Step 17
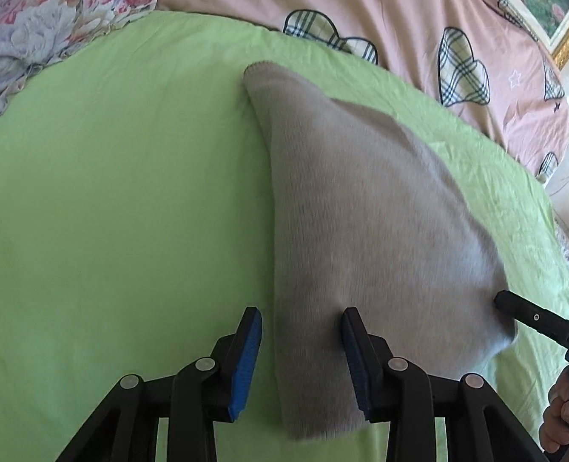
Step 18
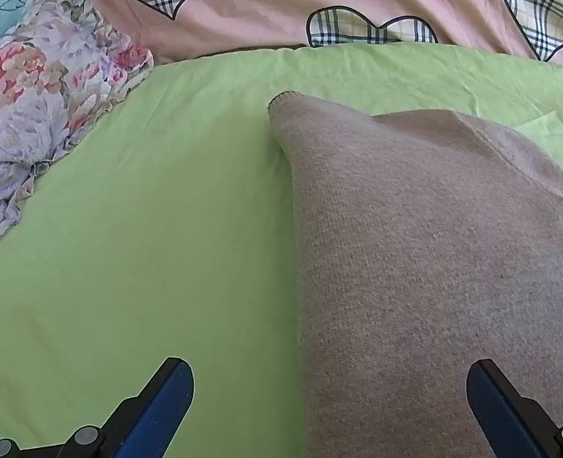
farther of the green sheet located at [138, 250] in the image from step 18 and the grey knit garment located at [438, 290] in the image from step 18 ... the green sheet
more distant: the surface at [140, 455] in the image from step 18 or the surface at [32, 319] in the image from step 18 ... the surface at [32, 319] in the image from step 18
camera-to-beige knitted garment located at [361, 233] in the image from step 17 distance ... 140 mm
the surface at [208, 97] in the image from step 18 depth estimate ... 409 mm
